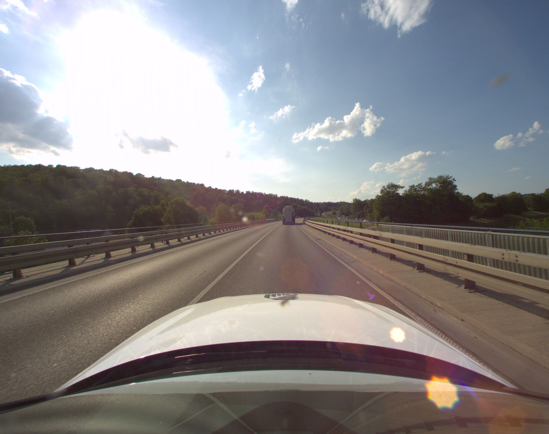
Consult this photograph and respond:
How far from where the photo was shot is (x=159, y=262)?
6.63 metres

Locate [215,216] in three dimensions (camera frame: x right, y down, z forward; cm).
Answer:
(-2147, 7, 6999)

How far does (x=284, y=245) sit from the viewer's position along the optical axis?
996 cm

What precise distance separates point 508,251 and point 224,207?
7260 cm

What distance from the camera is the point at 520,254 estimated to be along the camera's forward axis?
287 cm

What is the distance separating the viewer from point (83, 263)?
20.3 feet

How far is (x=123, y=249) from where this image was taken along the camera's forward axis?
9.01 metres

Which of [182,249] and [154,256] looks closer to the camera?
[154,256]

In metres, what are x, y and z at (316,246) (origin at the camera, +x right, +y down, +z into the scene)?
(1.73, 1.41, 9.45)

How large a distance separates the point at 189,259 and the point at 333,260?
4825 millimetres

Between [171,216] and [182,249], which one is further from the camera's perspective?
[171,216]

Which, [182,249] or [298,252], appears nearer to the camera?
[298,252]

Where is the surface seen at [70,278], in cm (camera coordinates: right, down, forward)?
(-496, 148, 491)

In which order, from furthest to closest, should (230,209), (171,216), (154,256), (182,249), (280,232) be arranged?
1. (230,209)
2. (171,216)
3. (280,232)
4. (182,249)
5. (154,256)

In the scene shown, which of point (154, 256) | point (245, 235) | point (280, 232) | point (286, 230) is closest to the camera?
point (154, 256)

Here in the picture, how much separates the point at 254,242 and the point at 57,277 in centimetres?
756

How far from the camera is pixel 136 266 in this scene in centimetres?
610

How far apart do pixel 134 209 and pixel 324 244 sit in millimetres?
77781

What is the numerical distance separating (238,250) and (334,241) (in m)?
4.94

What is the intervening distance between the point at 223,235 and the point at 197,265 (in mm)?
10037

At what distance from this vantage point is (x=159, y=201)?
69803 millimetres

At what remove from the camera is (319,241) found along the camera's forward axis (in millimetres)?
11625

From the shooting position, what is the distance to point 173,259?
7.03m
